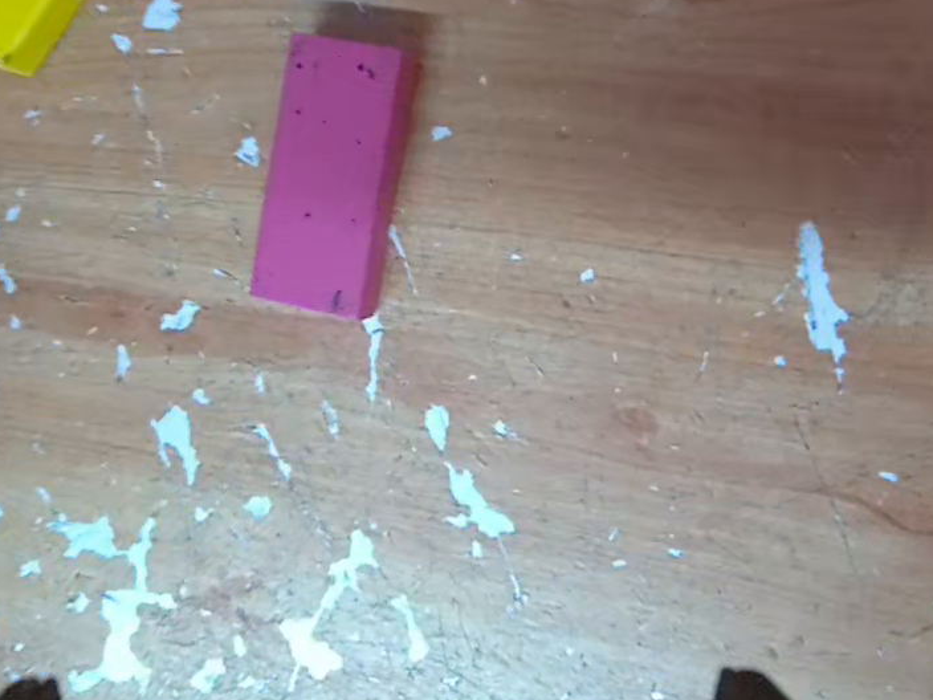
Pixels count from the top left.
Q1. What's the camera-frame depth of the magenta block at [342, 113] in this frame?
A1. About 21.2 centimeters.

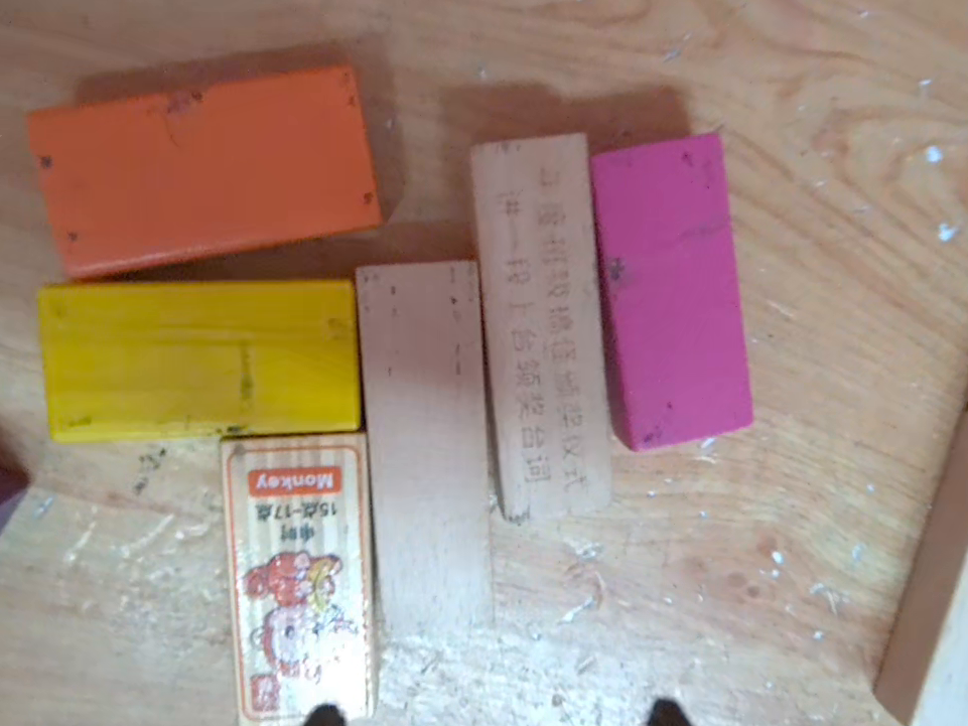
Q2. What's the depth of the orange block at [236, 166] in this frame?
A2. About 12.9 centimeters.

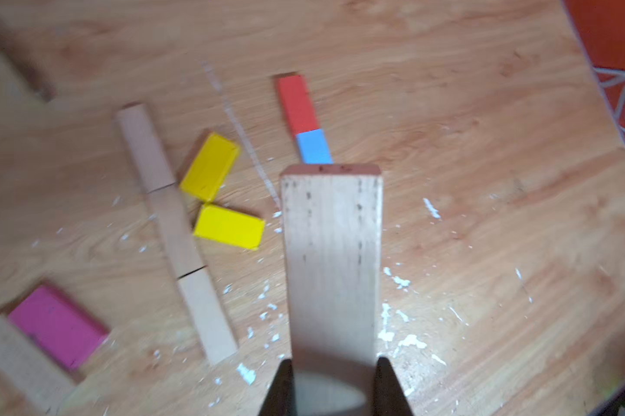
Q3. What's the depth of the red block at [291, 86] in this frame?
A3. About 31.5 centimeters.

